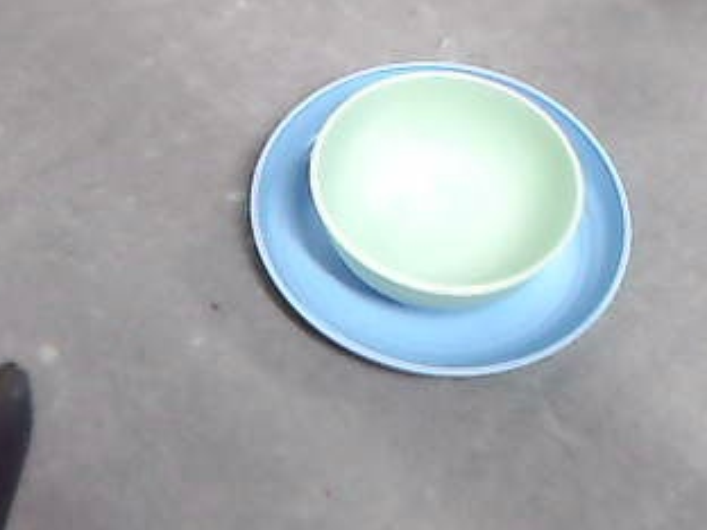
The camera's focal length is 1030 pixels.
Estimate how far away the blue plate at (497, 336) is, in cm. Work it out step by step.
Actual size ≈ 19.7 cm
Opposite edges: (252, 219), (628, 219)
Apparent size = 628 - 252 = 376 px
Depth = focal length * actual size / apparent size = 1030 * 19.7 / 376 = 54.0 cm
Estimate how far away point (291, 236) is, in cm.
52.9
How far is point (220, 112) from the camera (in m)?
0.591
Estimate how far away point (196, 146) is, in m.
0.574
